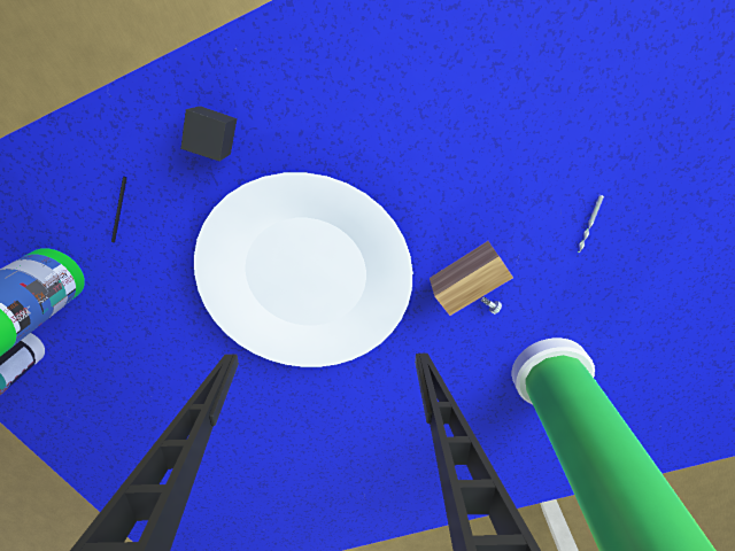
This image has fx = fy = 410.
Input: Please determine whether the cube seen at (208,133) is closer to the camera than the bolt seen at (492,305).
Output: Yes.
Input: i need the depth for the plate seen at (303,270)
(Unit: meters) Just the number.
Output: 0.432
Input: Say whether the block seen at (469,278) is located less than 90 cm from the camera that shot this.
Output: Yes.
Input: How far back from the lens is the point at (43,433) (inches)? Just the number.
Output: 21.5
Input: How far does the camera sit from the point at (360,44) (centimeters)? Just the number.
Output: 34.2
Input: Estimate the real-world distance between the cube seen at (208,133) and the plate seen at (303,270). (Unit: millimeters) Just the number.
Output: 158
